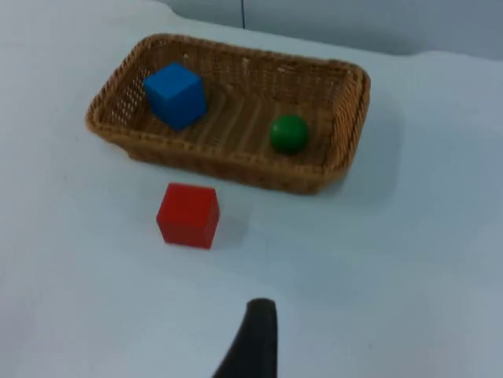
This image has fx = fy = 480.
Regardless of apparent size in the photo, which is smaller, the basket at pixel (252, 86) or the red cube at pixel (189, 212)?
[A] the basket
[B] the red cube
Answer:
[B]
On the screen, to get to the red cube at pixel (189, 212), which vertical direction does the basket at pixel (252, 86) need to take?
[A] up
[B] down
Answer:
[B]
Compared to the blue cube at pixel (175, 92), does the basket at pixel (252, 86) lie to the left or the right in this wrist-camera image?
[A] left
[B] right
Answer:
[B]
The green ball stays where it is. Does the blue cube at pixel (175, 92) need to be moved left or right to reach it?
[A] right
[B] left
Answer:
[A]
